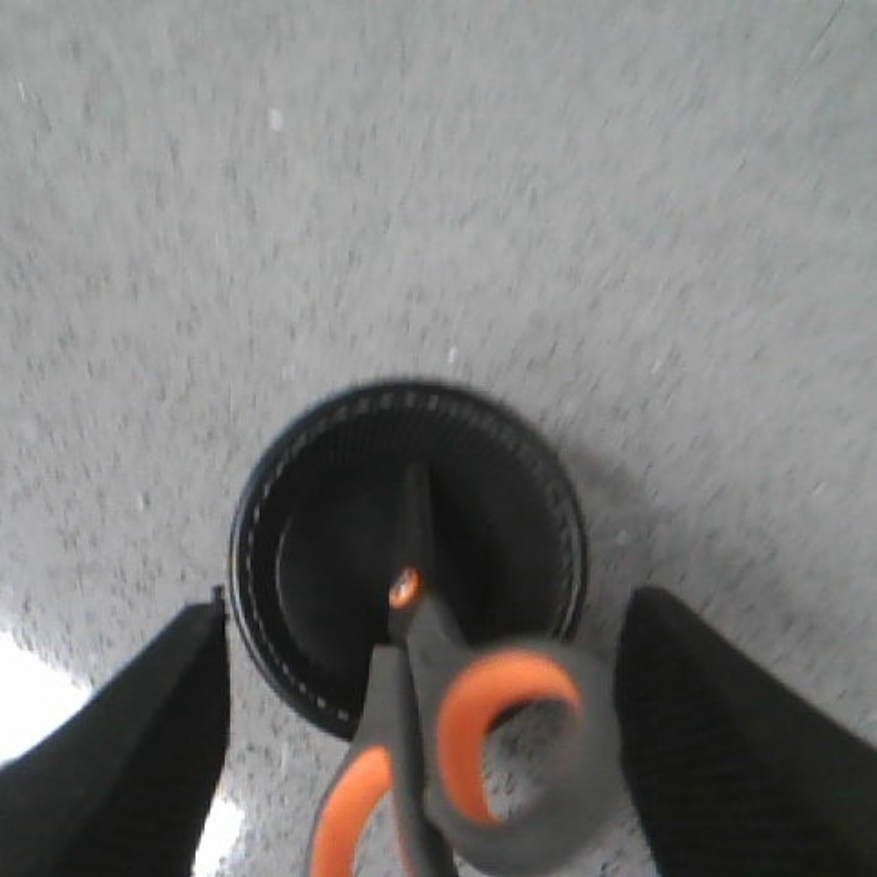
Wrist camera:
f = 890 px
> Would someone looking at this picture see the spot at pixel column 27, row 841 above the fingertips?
nope
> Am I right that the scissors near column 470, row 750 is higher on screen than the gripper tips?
nope
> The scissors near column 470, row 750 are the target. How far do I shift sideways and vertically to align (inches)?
0.2 inches right, 1.0 inches down
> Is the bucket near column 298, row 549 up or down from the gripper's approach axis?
down
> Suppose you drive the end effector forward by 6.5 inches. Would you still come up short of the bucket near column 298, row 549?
nope
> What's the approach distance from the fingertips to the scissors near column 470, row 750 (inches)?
0.5 inches
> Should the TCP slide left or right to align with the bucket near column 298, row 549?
left
